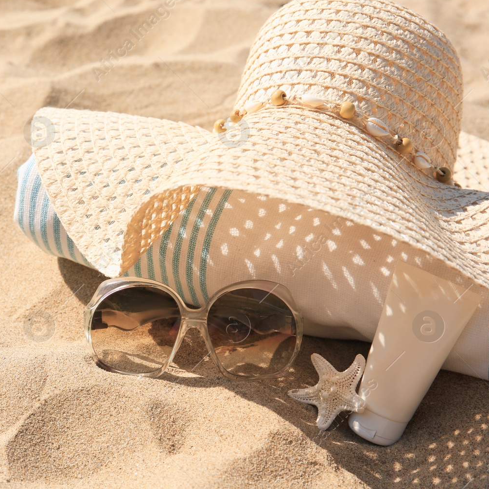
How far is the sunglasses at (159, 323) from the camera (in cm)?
150.3
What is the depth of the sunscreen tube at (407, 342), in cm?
145.8
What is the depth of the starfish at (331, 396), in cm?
147.0
